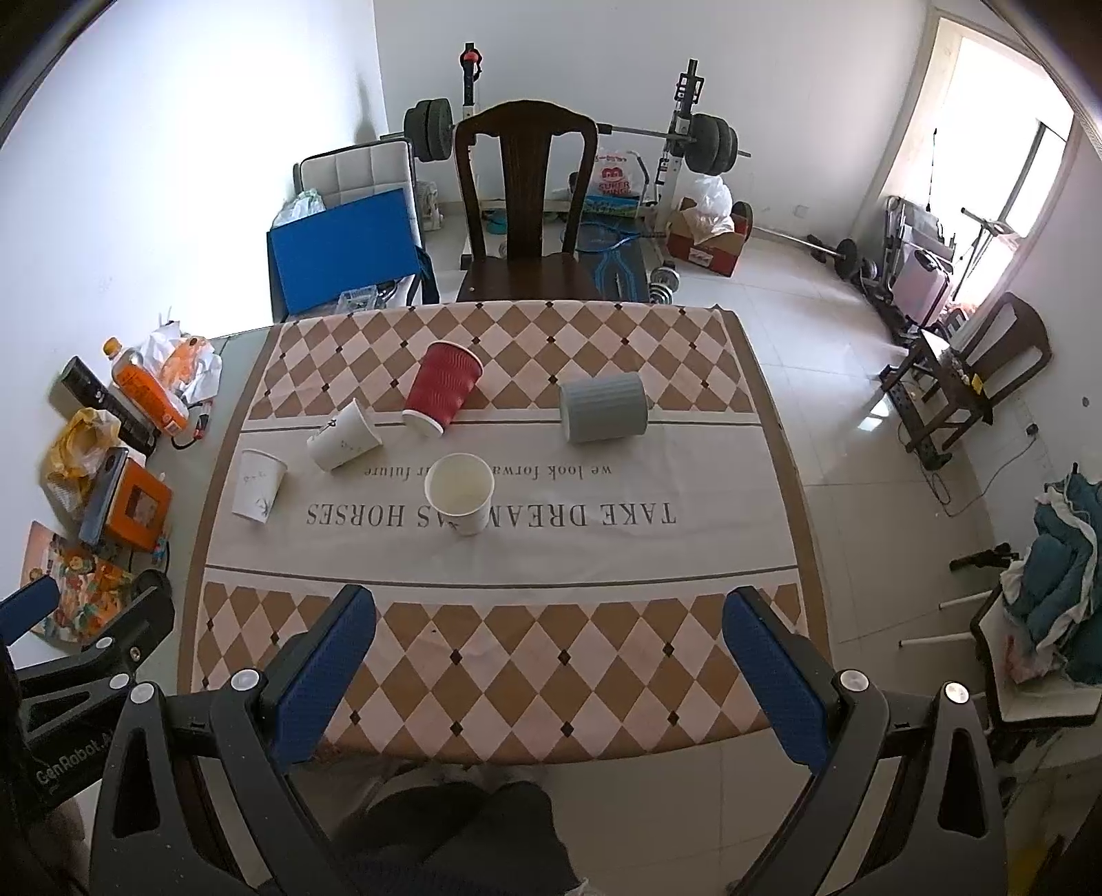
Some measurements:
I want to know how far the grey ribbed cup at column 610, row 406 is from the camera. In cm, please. 51.7 centimetres from the camera.
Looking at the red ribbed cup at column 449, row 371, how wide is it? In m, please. 0.074 metres, roughly.
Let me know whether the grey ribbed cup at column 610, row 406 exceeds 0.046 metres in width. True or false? true
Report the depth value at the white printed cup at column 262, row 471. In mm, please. I'd estimate 475 millimetres.
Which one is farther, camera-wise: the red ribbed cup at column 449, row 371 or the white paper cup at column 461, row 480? The red ribbed cup, I'd say.
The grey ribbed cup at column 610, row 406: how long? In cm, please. I'd put the grey ribbed cup at column 610, row 406 at 10.9 centimetres.
